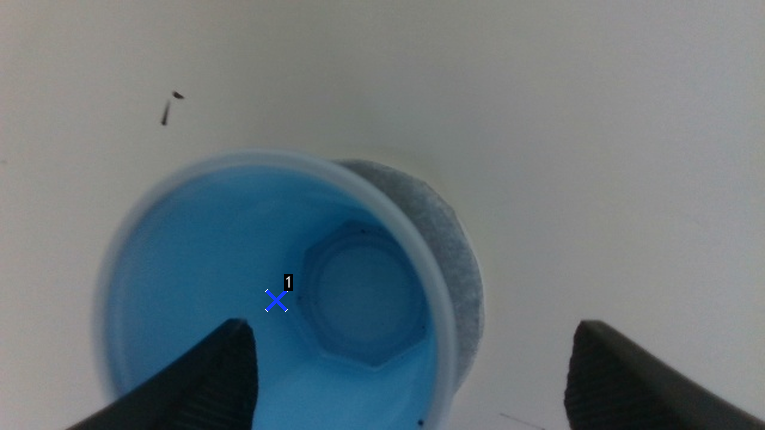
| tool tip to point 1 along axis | 2 inches |
